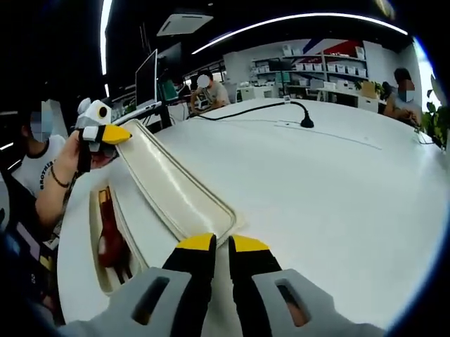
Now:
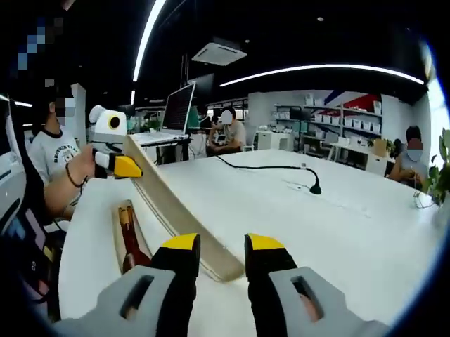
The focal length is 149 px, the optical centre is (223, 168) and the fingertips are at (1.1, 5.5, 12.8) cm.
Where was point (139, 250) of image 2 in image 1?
[115, 228]
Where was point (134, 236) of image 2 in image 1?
[112, 215]
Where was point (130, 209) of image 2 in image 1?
[109, 189]
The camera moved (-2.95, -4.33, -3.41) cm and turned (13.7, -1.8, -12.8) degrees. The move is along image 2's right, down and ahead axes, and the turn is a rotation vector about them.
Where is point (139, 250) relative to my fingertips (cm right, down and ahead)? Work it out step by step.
In image 1: (115, 228)
Lens distortion: too large to triangulate
Depth: about 15.0 cm
Right of the camera: about -10.9 cm
Down from the camera: about 10.8 cm
From the fingertips = (right, down, depth) - fingertips = (-10.9, 10.8, 15.0) - (1.1, 5.5, 12.8) = (-12.0, 5.3, 2.2) cm
Would the fingertips close on that exact spot? no
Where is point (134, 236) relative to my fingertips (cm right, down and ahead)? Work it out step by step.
In image 1: (112, 215)
Lens distortion: too large to triangulate
Depth: about 18.8 cm
Right of the camera: about -14.1 cm
Down from the camera: about 10.9 cm
From the fingertips = (right, down, depth) - fingertips = (-14.1, 10.9, 18.8) - (1.1, 5.5, 12.8) = (-15.2, 5.4, 6.0) cm
Would the fingertips close on that exact spot? no
